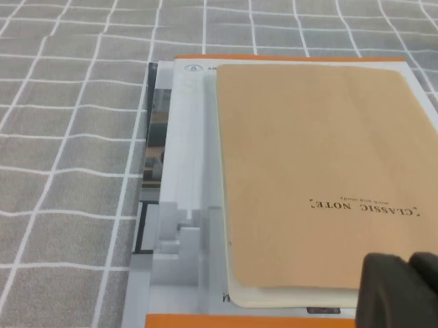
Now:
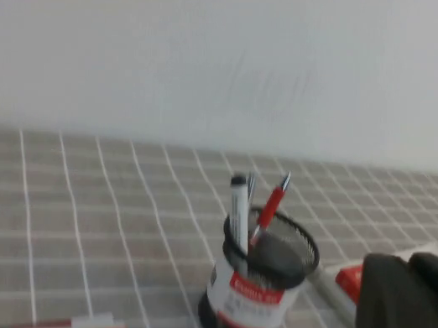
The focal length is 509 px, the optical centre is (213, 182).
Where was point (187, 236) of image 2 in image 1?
out of view
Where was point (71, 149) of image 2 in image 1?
out of view
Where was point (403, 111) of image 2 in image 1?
out of view
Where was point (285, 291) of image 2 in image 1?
out of view
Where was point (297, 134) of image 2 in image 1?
out of view
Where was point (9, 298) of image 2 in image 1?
[286, 50]
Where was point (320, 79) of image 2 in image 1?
out of view
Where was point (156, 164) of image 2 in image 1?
out of view
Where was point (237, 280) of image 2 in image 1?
out of view
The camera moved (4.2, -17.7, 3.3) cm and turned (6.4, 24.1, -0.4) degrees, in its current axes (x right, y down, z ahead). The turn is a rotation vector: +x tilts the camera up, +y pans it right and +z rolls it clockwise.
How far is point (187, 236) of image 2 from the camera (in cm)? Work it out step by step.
Match in image 1: out of view, so can't triangulate
Depth ~ 61.1 cm
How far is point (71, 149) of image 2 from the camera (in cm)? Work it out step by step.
Match in image 1: out of view, so can't triangulate
Depth ~ 71.0 cm
